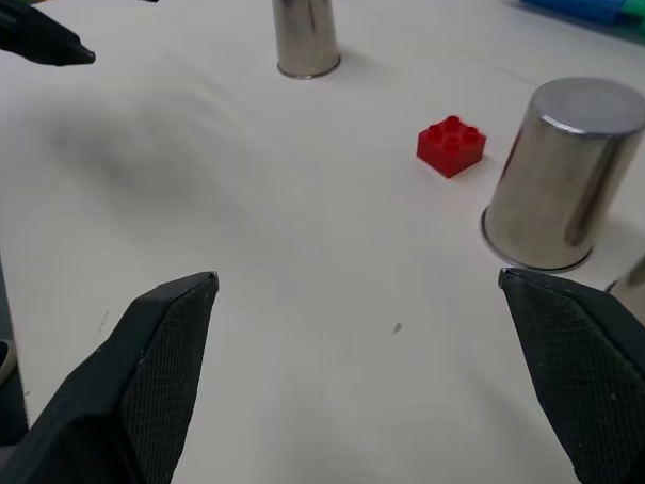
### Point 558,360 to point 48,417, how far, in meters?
0.084 meters

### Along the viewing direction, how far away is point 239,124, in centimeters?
33.3 centimeters

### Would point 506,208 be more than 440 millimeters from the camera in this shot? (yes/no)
no

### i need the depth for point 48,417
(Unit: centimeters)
5.5 centimeters

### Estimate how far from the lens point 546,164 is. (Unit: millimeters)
191 millimeters

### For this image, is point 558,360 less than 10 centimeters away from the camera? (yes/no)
yes

